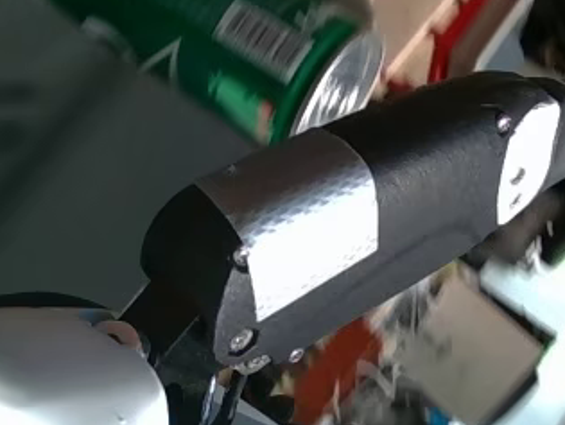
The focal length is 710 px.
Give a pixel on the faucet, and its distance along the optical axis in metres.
I can't spot any faucet.
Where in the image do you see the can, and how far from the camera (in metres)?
(194, 8), 0.222 metres
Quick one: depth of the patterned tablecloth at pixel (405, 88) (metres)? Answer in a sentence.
I can't see the patterned tablecloth here.
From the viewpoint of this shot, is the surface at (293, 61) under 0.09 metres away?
No
